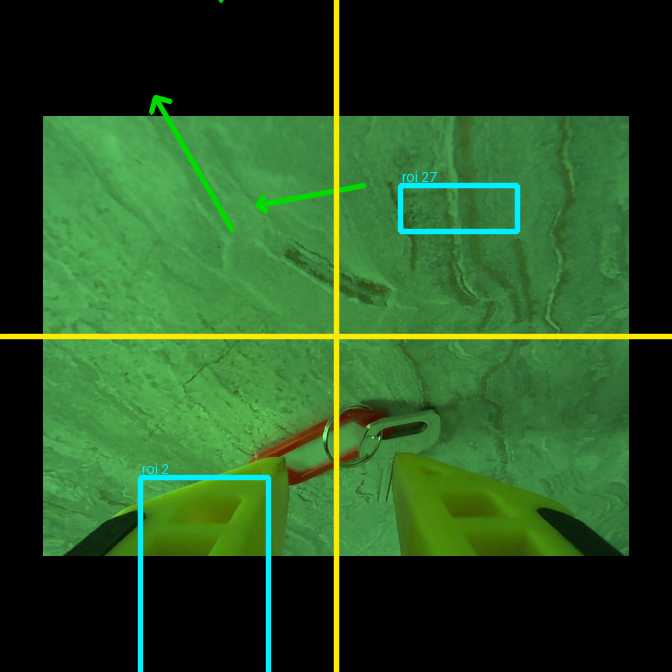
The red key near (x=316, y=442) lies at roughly 10.5 cm from the camera.
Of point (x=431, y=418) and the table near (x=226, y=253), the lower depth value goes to the table near (x=226, y=253).
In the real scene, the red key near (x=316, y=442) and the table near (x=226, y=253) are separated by 6.2 cm, point to point.
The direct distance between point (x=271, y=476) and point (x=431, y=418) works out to 4.9 cm.
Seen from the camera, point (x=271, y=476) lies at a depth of 7.8 cm.
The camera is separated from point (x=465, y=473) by 7.8 cm.
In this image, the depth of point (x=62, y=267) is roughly 6.8 cm.
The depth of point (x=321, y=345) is 8.5 cm.
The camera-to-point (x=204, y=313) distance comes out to 7.7 cm.
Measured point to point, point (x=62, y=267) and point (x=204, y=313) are 2.7 cm apart.
